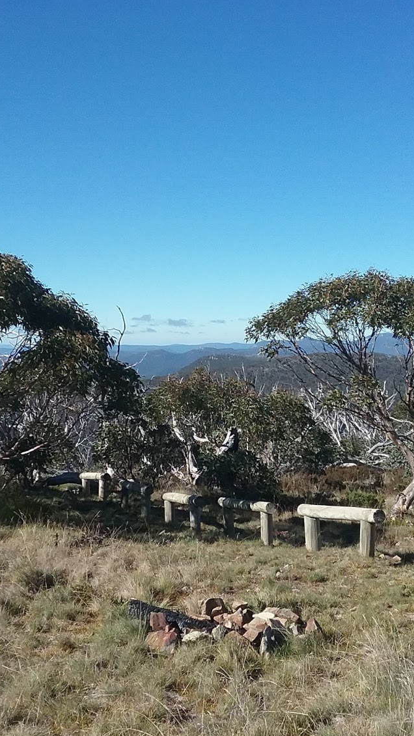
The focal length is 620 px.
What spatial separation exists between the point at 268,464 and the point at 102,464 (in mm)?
4608

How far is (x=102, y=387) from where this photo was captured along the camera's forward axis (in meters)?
12.2

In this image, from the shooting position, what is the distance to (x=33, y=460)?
1380cm

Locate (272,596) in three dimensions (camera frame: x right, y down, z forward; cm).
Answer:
(72, 253, 671)

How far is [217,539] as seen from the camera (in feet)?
35.1

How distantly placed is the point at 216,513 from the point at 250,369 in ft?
100

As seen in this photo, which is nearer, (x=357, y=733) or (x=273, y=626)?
(x=357, y=733)

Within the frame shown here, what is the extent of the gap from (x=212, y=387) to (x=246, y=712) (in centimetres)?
1262

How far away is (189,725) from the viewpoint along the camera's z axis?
394 cm

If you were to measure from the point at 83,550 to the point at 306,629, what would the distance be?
13.0 ft

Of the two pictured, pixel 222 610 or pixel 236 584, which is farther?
pixel 236 584

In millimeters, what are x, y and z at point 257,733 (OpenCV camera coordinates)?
(317, 2289, 3745)

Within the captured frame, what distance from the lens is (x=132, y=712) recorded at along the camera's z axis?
13.3 feet

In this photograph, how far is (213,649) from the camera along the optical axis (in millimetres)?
5082

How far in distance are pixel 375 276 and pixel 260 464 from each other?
5079mm

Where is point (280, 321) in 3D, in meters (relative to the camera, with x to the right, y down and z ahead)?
(1.70, -1.05, 14.54)

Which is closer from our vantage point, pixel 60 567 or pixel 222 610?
pixel 222 610

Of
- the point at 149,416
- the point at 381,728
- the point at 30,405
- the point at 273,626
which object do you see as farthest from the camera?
the point at 149,416

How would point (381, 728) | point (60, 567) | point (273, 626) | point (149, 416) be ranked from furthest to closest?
point (149, 416), point (60, 567), point (273, 626), point (381, 728)

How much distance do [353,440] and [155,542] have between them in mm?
14940

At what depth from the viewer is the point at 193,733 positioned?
3.81 meters

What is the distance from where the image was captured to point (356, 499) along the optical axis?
15512mm

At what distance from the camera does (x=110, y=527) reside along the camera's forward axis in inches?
437
